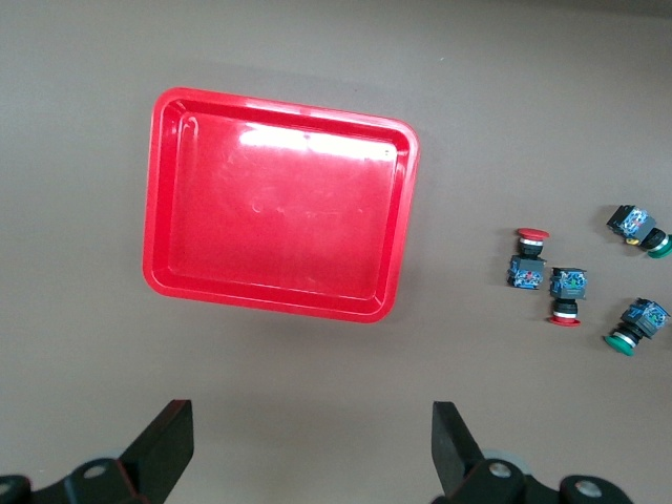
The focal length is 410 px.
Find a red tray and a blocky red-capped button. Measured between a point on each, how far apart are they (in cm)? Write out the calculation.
Red tray: pixel (278, 202), depth ≈ 54.2 cm
Blocky red-capped button: pixel (538, 235), depth ≈ 52.8 cm
Difference across the image ≈ 34.3 cm
Depth difference = 54.2 - 52.8 = 1.4 cm
Total distance = sqrt(difference across the image^2 + depth difference^2) = sqrt(34.3^2 + 1.4^2) = 34.3 cm
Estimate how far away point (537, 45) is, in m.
0.514
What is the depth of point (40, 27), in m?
0.504
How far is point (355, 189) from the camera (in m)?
0.540
